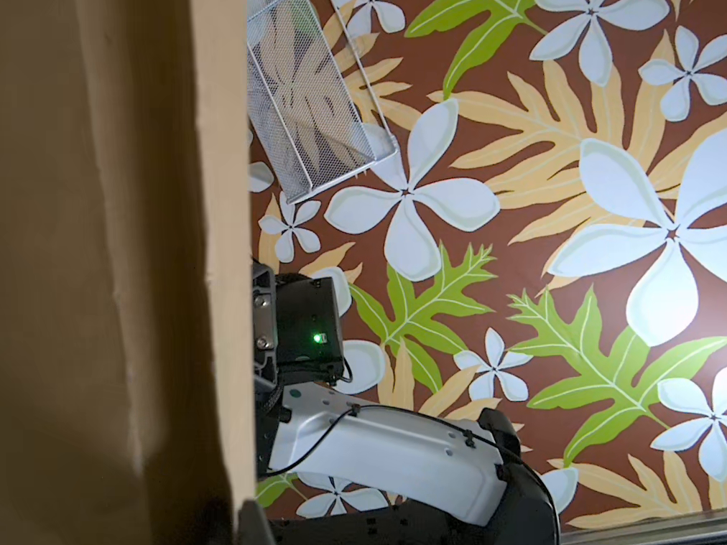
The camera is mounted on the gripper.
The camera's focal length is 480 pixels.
Operator: delta depth the surface at 560,413 vs the surface at 404,492? No need to be exact. Don't use digits.
Robot: thirty-six centimetres
Operator: delta depth the surface at 702,393 vs the surface at 556,540? No need to be exact. Don't use digits.
Robot: thirty-six centimetres
Operator: Depth reading at the surface at 289,495? No need to be exact. Don't use digits.
Robot: eighty-one centimetres
Operator: How much distance lies between the surface at 556,540 and the surface at 702,393, point to point? No need to be exact. Don't use digits.
Robot: forty-six centimetres
Operator: From the surface at 404,492, how far is the surface at 661,289? No need to be exact. Don't use digits.
Robot: forty-nine centimetres
Operator: depth of the surface at 661,289
No need to be exact. Don't use digits.
Robot: seventy-four centimetres
Operator: How far apart are the surface at 704,4 and the surface at 289,495 in real space, point to point? No need to be exact. Don't use digits.
Robot: eighty-three centimetres
